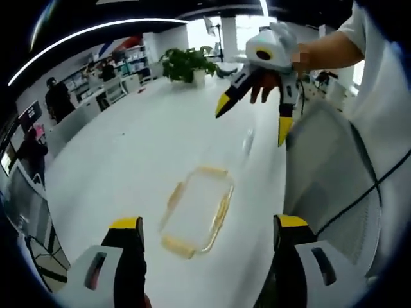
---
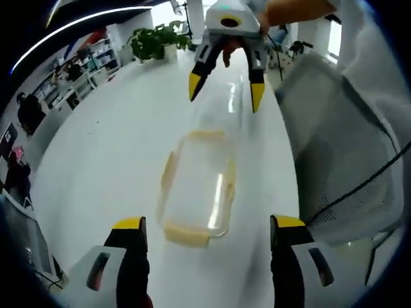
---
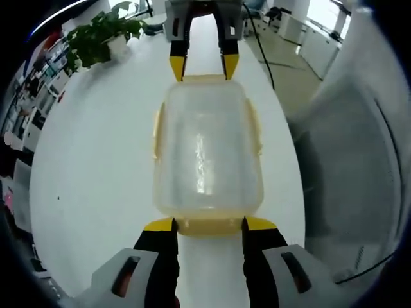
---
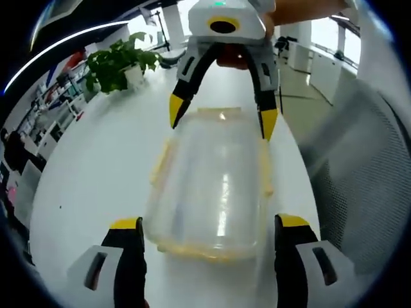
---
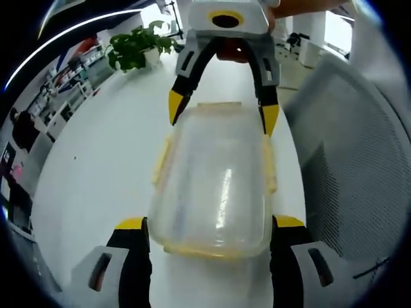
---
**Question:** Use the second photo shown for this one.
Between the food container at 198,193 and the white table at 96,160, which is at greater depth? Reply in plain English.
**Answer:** Checking the food container at 198,193 against the white table at 96,160, the farther from the camera turns out to be the white table.

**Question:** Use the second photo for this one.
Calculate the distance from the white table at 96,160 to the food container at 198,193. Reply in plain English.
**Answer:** The white table at 96,160 and the food container at 198,193 are 287mm apart.

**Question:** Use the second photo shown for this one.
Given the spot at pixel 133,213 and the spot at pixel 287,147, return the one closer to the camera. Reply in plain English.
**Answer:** Between the spot at pixel 133,213 and the spot at pixel 287,147, the one more in the foreground is the spot at pixel 133,213.

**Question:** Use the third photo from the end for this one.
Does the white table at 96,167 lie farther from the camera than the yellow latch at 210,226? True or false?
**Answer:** true

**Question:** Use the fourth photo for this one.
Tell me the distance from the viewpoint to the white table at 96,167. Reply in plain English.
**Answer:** The white table at 96,167 lies at roughly 261mm from the camera.

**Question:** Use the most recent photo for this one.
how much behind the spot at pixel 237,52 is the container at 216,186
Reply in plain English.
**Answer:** The additional distance from the camera to the container at 216,186, beyond the spot at pixel 237,52, is 61mm.

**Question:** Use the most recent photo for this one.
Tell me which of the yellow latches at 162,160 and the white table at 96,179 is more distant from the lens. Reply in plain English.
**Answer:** Checking the yellow latches at 162,160 against the white table at 96,179, the farther from the camera turns out to be the white table.

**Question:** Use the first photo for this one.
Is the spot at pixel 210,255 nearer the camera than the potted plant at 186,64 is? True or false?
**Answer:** true

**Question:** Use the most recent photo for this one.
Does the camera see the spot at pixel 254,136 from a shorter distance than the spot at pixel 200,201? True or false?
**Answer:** false

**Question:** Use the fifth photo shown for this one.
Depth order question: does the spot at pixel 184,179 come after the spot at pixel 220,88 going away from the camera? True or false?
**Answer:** false

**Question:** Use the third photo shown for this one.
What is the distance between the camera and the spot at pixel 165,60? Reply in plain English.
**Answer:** The spot at pixel 165,60 lies at roughly 337mm from the camera.

